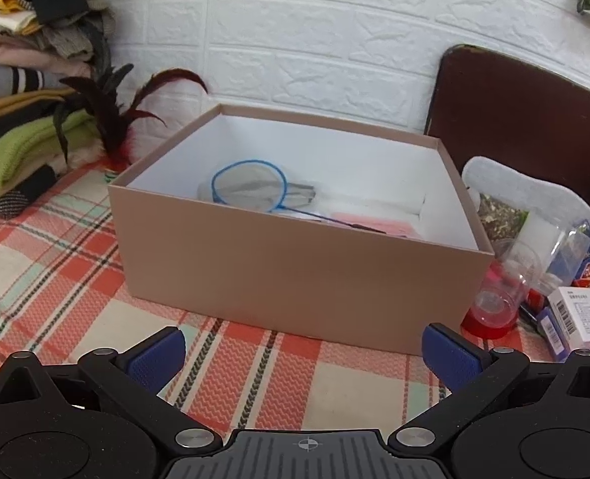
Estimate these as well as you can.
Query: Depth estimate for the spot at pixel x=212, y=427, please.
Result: 248 millimetres.
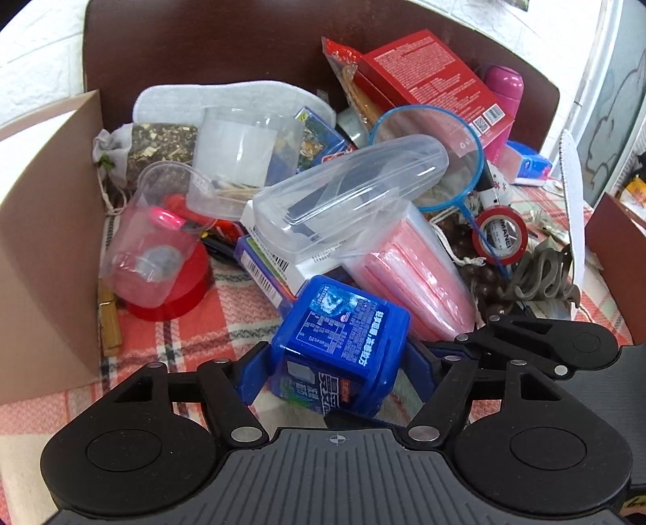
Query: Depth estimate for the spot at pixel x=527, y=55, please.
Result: 405 millimetres.
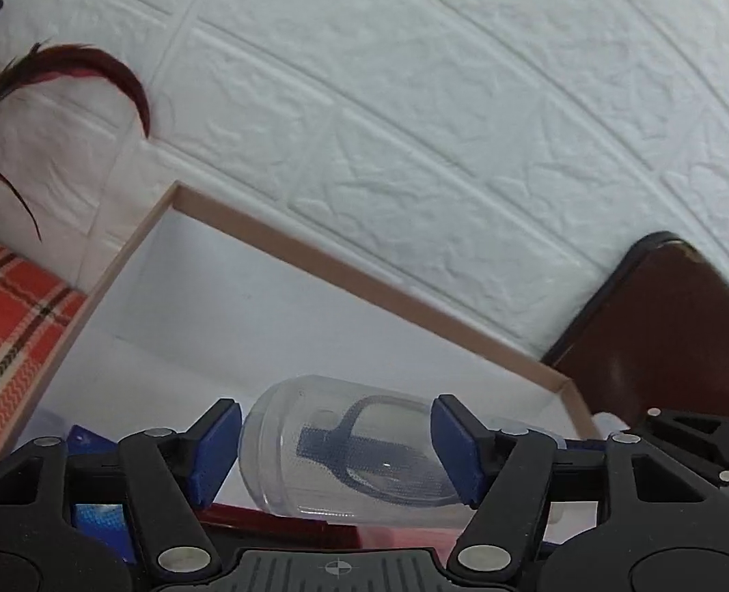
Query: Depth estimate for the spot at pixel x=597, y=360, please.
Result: 350 millimetres.
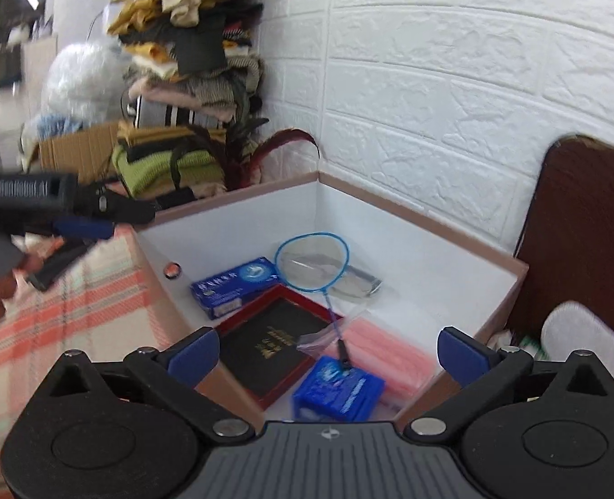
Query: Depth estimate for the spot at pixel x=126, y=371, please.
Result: 76 millimetres.
